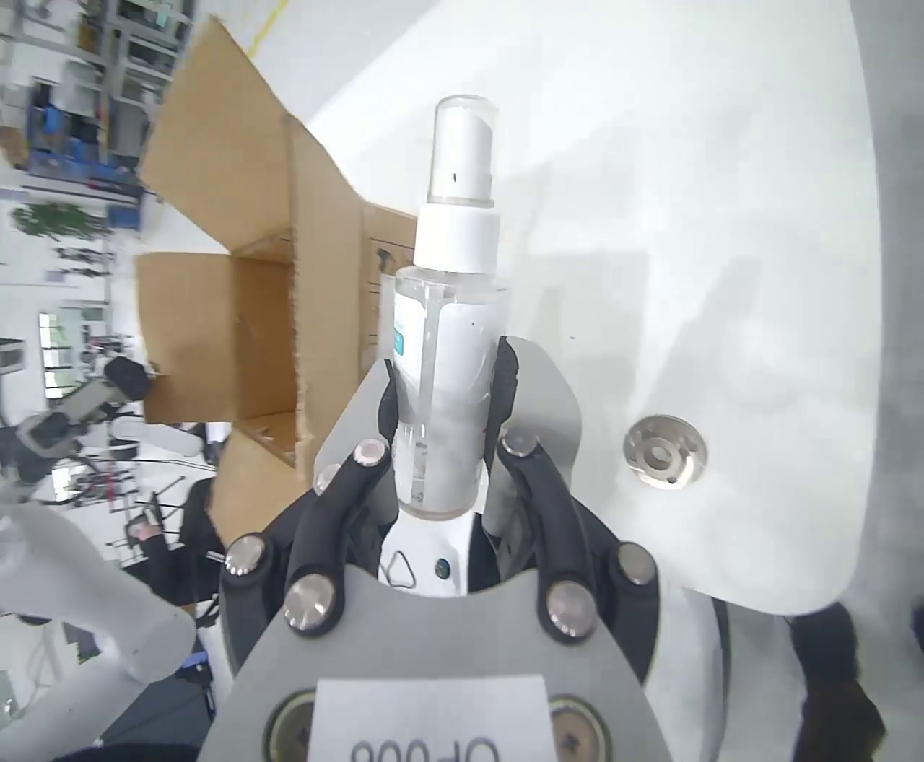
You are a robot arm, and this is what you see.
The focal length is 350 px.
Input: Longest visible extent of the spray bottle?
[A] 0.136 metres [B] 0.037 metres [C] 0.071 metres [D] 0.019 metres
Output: A
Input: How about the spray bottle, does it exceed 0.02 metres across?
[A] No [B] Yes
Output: B
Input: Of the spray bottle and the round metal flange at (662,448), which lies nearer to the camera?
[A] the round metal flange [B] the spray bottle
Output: B
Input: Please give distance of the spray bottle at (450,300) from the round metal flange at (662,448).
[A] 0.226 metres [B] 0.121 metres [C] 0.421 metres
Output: A
